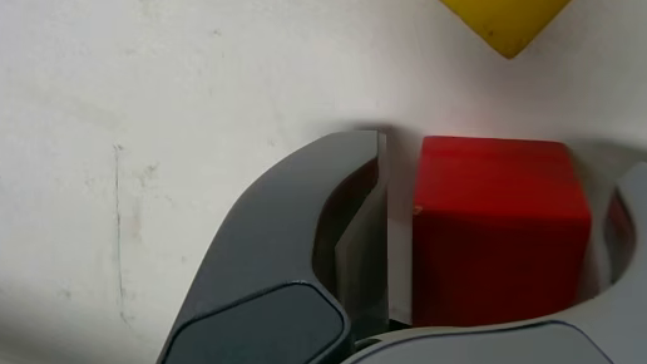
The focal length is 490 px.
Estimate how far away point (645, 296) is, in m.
0.067
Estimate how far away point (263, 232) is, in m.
0.087
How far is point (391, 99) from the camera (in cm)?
13.9
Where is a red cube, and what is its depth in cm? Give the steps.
Location: (500, 227)
Opposite edges: (413, 231), (589, 231)
Span in the image = 589 - 413 = 176 px
Real span ~ 3.8 cm
Distance from the camera = focal length * real span / span in the image = 490 * 3.8 / 176 = 10.6 cm
